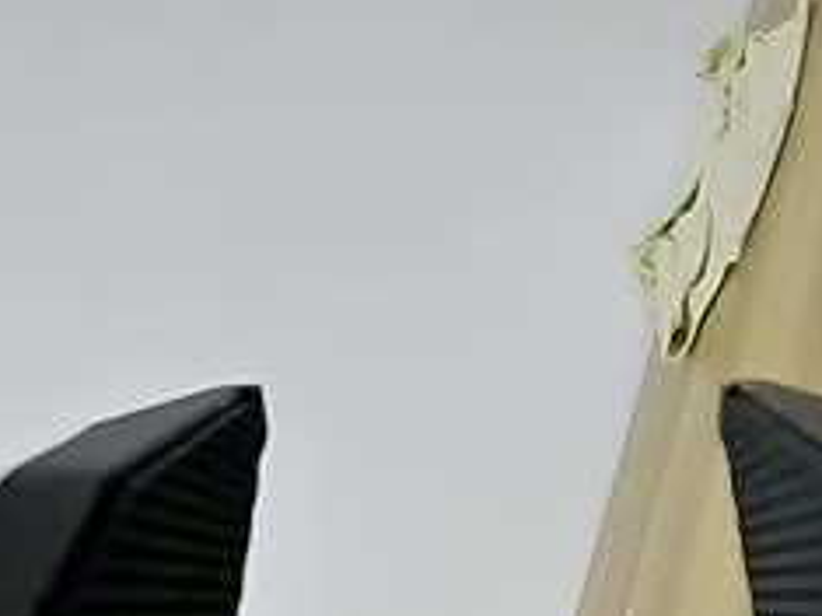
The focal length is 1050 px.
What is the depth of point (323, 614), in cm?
66.1
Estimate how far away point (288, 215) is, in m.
0.71
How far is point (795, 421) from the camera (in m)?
0.08
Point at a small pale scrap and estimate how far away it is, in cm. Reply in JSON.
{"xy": [725, 166], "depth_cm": 67.2}
